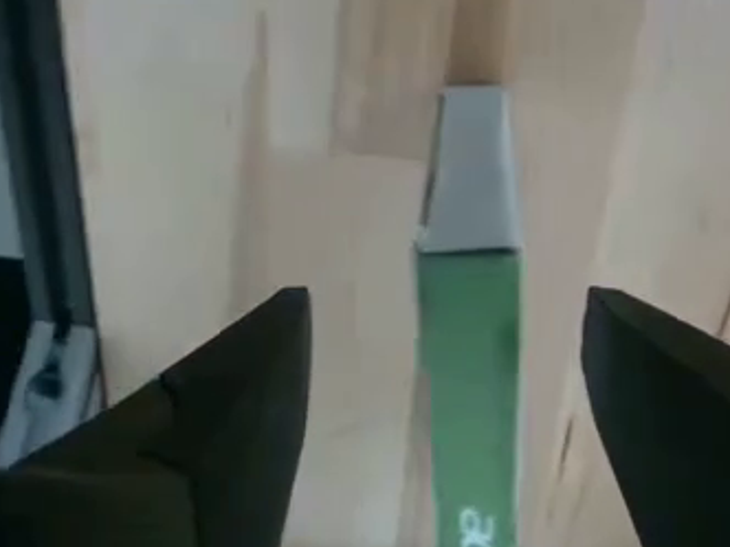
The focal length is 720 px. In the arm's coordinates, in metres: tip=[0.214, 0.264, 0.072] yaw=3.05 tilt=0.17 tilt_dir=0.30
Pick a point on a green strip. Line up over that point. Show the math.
Green strip: at (467, 363)
Where the gripper would land: (455, 323)
Gap right in the picture ≈ 0.002 m
Gap up in the picture ≈ -0.007 m
Picture right, in the arm's axes = (cos(yaw), sin(yaw)) = (cos(3.05), sin(3.05)) = (-0.996, 0.091)
Picture up, in the arm's axes = (-sin(yaw), cos(yaw)) = (-0.091, -0.996)
Move = gap right · picture right + gap up · picture up = 0.002 · (-0.996, 0.091) + (-0.007) · (-0.091, -0.996) = (-0.001, 0.007) m
New position = tip + move = (0.214, 0.264) + (-0.001, 0.007) = (0.213, 0.271) m
Distance to move = √((-0.001)² + 0.007²) = 0.007 m
Already lined up (within 0.02 m)? 0.007 < 0.02, so yes
